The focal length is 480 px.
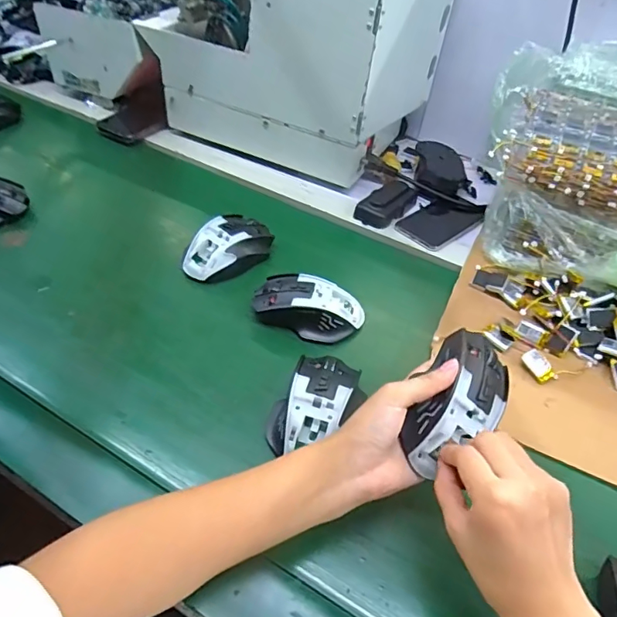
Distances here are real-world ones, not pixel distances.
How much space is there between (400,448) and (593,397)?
0.26 m

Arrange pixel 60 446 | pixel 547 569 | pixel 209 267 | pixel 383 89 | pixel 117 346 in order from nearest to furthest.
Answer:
pixel 547 569, pixel 60 446, pixel 117 346, pixel 209 267, pixel 383 89

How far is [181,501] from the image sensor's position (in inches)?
12.42

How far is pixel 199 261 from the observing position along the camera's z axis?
1.847 ft

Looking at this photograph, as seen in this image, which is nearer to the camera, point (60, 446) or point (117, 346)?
point (60, 446)

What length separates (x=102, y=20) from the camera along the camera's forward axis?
2.391 feet

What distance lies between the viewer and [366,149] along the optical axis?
2.299ft

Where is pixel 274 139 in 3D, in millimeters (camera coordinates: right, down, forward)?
(-50, -246, 705)

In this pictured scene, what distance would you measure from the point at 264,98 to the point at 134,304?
0.35 m

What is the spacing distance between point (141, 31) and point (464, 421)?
2.198 ft

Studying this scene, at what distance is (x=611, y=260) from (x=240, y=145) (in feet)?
1.70

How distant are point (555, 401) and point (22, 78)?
3.330 feet

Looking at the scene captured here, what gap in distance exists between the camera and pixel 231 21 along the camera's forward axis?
682mm

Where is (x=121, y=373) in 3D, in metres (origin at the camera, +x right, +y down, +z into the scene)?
(-0.175, 0.060, 0.453)

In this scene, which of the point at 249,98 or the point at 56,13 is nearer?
the point at 249,98

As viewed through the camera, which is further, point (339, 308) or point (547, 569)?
point (339, 308)

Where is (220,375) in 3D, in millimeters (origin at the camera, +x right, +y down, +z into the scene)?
(-85, 64, 467)

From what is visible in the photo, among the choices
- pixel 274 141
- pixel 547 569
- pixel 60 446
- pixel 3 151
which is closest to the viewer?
pixel 547 569

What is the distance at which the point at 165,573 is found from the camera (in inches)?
11.57

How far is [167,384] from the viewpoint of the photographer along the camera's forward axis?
17.60 inches

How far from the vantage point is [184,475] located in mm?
394

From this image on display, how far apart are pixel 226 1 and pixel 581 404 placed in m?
0.68

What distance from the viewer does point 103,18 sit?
0.72 meters
